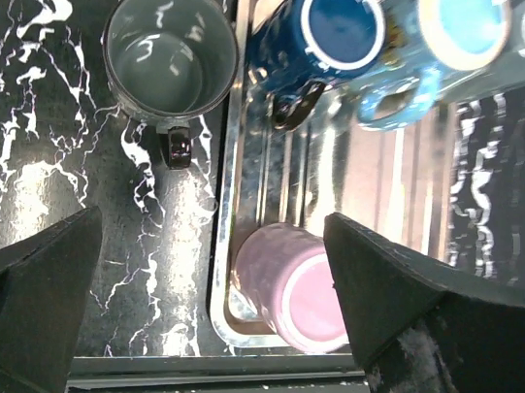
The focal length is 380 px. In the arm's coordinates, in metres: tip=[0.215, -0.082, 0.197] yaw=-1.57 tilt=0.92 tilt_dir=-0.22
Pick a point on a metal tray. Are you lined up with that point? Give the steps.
Metal tray: pixel (383, 179)
Where the gripper would land if lowered straight down: (156, 195)
Gap right in the image ≈ 0.234 m
Gap up in the image ≈ 0.015 m
Image right, in the arm's axes = (cos(yaw), sin(yaw)) = (cos(-1.57), sin(-1.57)) = (0.001, -1.000)
Image up, in the arm's axes = (-sin(yaw), cos(yaw)) = (1.000, 0.001)
Move = gap right · image right + gap up · image up = 0.234 · (0.001, -1.000) + 0.015 · (1.000, 0.001) = (0.015, -0.234) m
New position = tip + move = (0.215, -0.082) + (0.015, -0.234) = (0.230, -0.316) m
Distance to move = √(0.015² + (-0.234)²) = 0.234 m
Lined up (within 0.02 m)? 0.234 ≥ 0.02, so no
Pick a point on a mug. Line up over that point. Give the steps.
Mug: pixel (322, 38)
Where the gripper would land if lowered straight down: (156, 195)
Gap right in the image ≈ 0.110 m
Gap up in the image ≈ 0.119 m
Image right, in the arm's axes = (cos(yaw), sin(yaw)) = (cos(-1.57), sin(-1.57)) = (0.001, -1.000)
Image up, in the arm's axes = (-sin(yaw), cos(yaw)) = (1.000, 0.001)
Move = gap right · image right + gap up · image up = 0.110 · (0.001, -1.000) + 0.119 · (1.000, 0.001) = (0.119, -0.110) m
New position = tip + move = (0.215, -0.082) + (0.119, -0.110) = (0.334, -0.192) m
Distance to move = √(0.119² + (-0.110)²) = 0.162 m
Lined up to begin with (within 0.02 m)? 0.162 ≥ 0.02, so no
